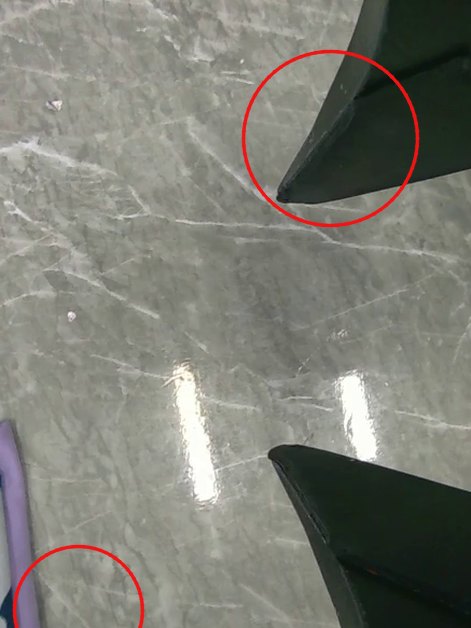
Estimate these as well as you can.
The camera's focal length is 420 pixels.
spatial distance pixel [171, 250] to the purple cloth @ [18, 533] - 22.8 centimetres
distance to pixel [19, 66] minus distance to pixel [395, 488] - 23.0 centimetres
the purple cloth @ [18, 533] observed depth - 28.7 centimetres
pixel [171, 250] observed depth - 33.2 centimetres
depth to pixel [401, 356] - 33.0 centimetres
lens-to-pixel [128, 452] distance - 31.1 centimetres
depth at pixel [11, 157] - 33.5 centimetres
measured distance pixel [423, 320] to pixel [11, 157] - 35.5 centimetres
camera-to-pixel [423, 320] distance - 33.4 centimetres
